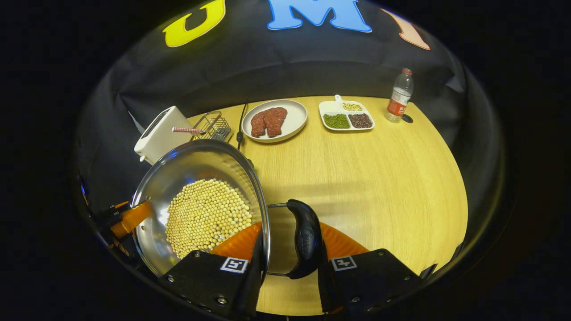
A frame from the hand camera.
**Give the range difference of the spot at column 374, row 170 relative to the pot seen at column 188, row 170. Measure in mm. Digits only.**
74

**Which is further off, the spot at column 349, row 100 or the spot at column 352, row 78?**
spot at column 349, row 100

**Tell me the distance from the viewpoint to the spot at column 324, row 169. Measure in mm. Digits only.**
307

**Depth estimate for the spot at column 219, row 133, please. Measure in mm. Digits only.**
382

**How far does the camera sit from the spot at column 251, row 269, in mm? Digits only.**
61

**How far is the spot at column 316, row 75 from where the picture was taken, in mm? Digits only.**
393

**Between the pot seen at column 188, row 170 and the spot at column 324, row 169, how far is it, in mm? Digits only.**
275

